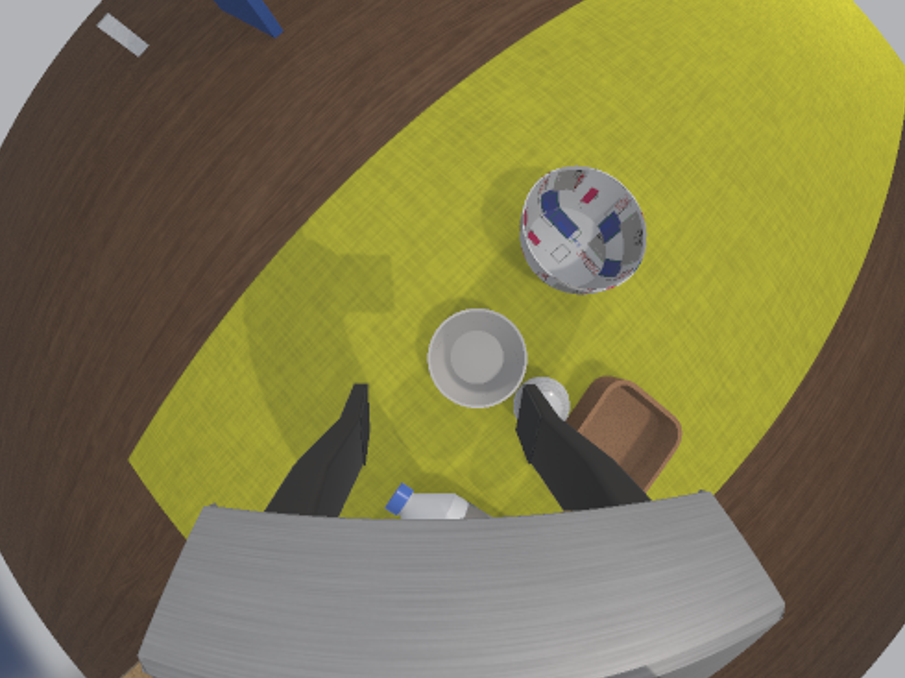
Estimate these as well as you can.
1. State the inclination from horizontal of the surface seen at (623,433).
0°
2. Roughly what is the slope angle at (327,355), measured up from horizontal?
0°
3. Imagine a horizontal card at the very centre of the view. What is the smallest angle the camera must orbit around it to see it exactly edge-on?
87°
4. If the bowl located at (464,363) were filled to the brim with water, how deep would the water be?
3.4 centimeters
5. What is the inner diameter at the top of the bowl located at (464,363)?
8.3 centimeters
